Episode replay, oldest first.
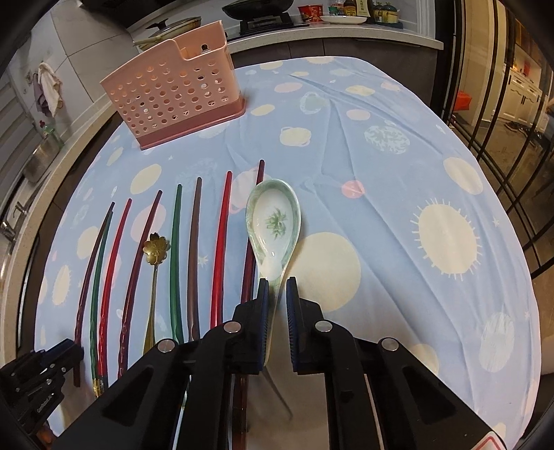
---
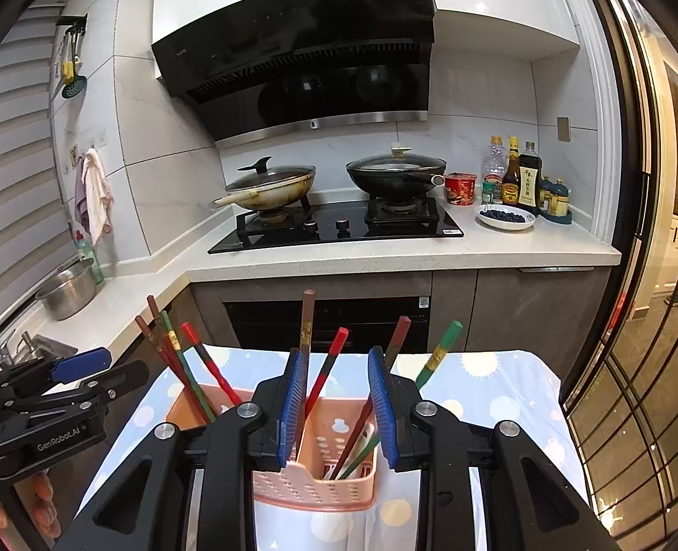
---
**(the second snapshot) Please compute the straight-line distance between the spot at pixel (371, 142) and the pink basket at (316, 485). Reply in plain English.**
The vector from the spot at pixel (371, 142) to the pink basket at (316, 485) has a length of 1132 millimetres.

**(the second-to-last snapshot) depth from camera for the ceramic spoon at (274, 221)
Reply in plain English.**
The ceramic spoon at (274, 221) is at a depth of 152 millimetres.

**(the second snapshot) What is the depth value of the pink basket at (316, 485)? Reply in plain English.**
Along the camera's viewing axis, the pink basket at (316, 485) is 186 millimetres out.

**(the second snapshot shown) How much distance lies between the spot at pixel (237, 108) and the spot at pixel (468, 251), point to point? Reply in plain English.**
The segment joining the spot at pixel (237, 108) and the spot at pixel (468, 251) has a length of 966 millimetres.

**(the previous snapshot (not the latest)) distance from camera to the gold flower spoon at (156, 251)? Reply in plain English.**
The gold flower spoon at (156, 251) is at a depth of 161 millimetres.

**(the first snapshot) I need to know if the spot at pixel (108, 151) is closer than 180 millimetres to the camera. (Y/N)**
N

